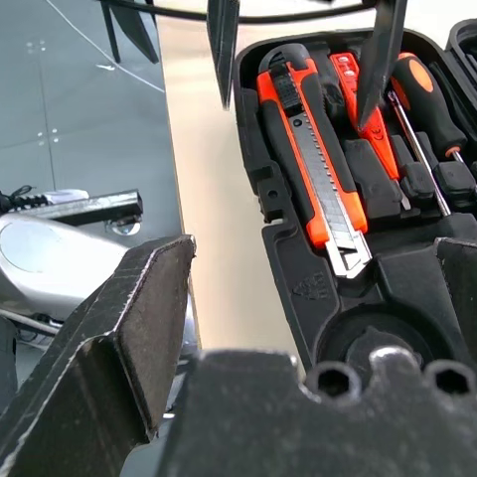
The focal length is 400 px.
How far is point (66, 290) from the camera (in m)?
0.35
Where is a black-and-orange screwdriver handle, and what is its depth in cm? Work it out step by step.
Position in the image: (414, 84)
Opposite edges: (409, 113), (442, 95)
Size in the image = √((442 - 409)² + (113 - 95)²) = 38 px
Physical size ≈ 2.2 cm
Distance from the camera = focal length × physical size / size in the image = 400 × 2.2 / 38 = 23.2 cm
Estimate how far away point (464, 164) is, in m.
0.22
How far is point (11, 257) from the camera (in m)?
0.32
